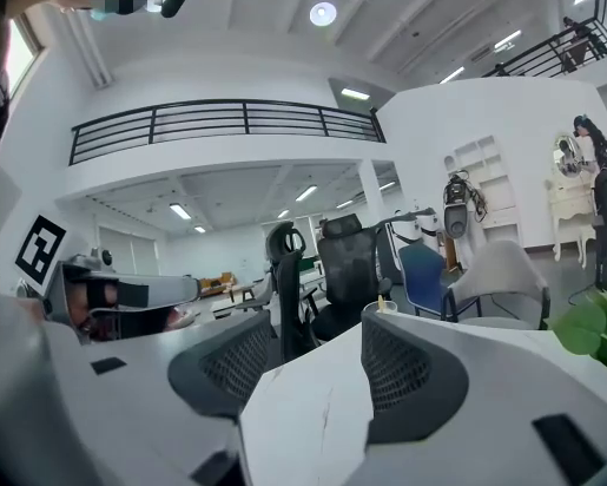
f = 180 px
I'm wondering how far the spot at [420, 260] is from the spot at [202, 100]. Give it in m. Just the number.

3.71

I'm wondering how far the spot at [251, 185] is from the spot at [282, 117]. Give it in m. Just the number.

1.62

I'm wondering how far the spot at [303, 87] is from the spot at [208, 150]. Give it in m. Just the number.

2.62

Give the depth of the spot at [208, 150] relative to the camera. Give it in m. Just the number.

2.14

quick q: the spot at [420, 260] under 2 m from the cam? (yes/no)

Yes

Say which is nearer to the lens: the spot at [202, 100] or the spot at [365, 110].

spot at [202, 100]

